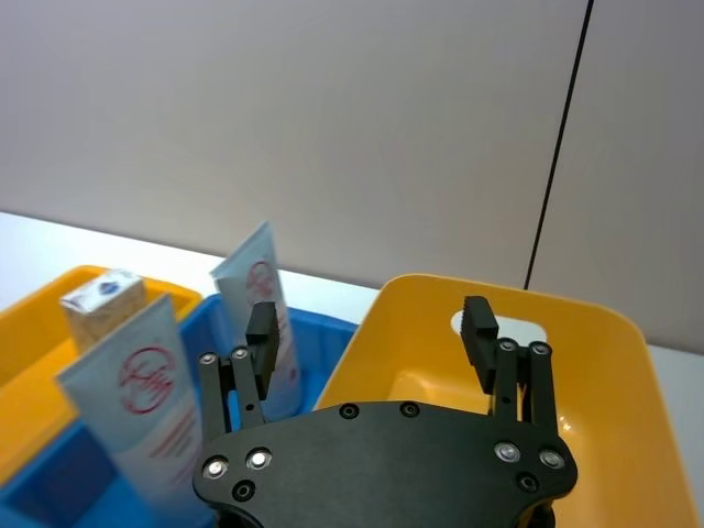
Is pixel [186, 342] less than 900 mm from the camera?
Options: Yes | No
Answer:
Yes
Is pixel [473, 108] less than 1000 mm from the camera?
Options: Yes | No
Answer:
Yes
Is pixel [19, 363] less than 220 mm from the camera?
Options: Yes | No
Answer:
No
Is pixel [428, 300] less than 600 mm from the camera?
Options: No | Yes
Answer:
Yes
